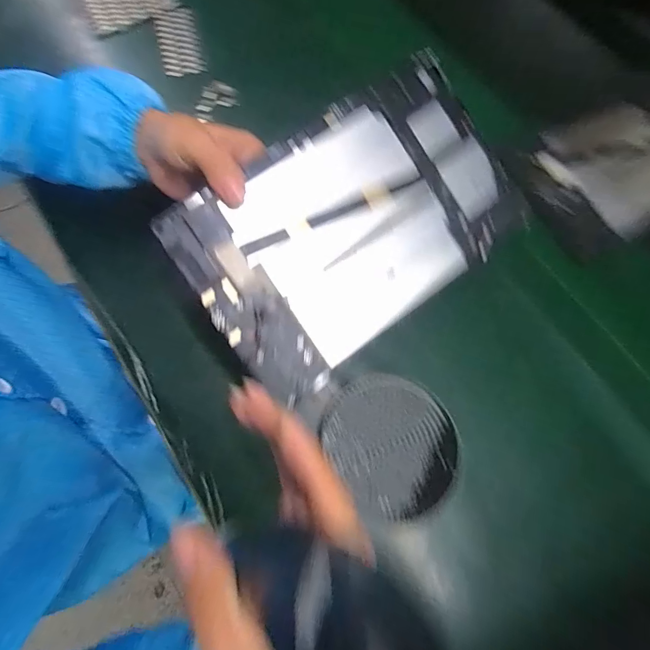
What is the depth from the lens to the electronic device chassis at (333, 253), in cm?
27.8
